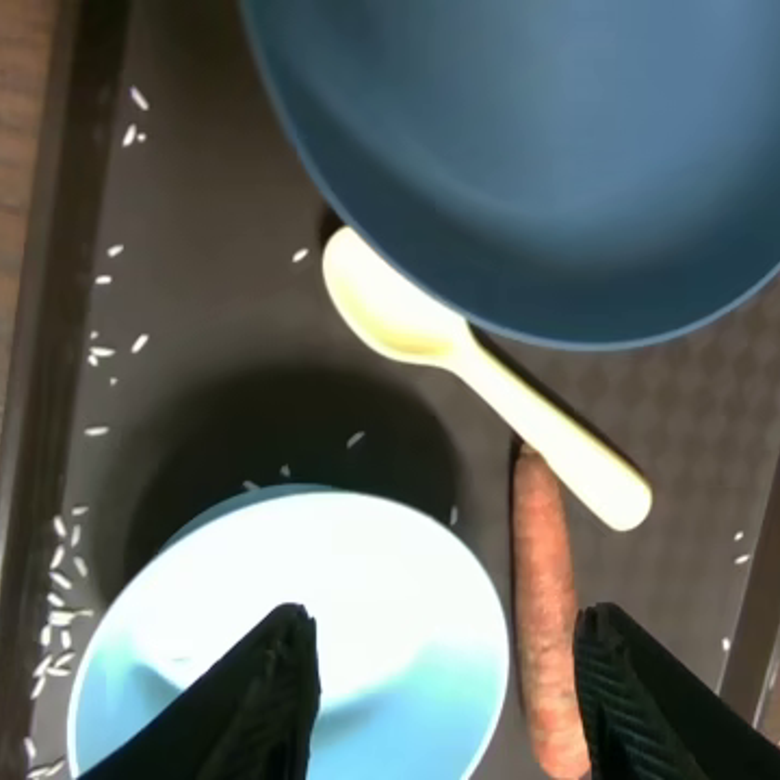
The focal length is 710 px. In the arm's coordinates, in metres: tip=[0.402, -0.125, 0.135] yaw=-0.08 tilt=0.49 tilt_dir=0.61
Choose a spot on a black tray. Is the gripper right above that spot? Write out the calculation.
Black tray: pixel (250, 391)
Spot straight below the gripper: (270, 433)
Error right in the picture ≈ -0.006 m
Error up in the picture ≈ 0.014 m
Picture right, in the arm's axes = (cos(yaw), sin(yaw)) = (cos(-0.08), sin(-0.08)) = (0.997, -0.080)
Picture up, in the arm's axes = (-sin(yaw), cos(yaw)) = (0.080, 0.997)
Move = error right · picture right + error up · picture up = -0.006 · (0.997, -0.080) + 0.014 · (0.080, 0.997) = (-0.005, 0.014) m
Goal = tip + move = (0.402, -0.125) + (-0.005, 0.014) = (0.397, -0.111) m
Distance to move = √((-0.005)² + 0.014²) = 0.015 m
Lined up (within 0.02 m)? 0.015 < 0.02, so yes
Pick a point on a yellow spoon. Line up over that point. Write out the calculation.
Yellow spoon: pixel (404, 323)
Spot straight below the gripper: (270, 433)
Error right in the picture ≈ 0.040 m
Error up in the picture ≈ 0.034 m
Picture right, in the arm's axes = (cos(yaw), sin(yaw)) = (cos(-0.08), sin(-0.08)) = (0.997, -0.080)
Picture up, in the arm's axes = (-sin(yaw), cos(yaw)) = (0.080, 0.997)
Move = error right · picture right + error up · picture up = 0.040 · (0.997, -0.080) + 0.034 · (0.080, 0.997) = (0.043, 0.031) m
Goal = tip + move = (0.402, -0.125) + (0.043, 0.031) = (0.445, -0.094) m
Distance to move = √(0.043² + 0.031²) = 0.053 m
Lined up already (within 0.02 m)? 0.053 ≥ 0.02, so no
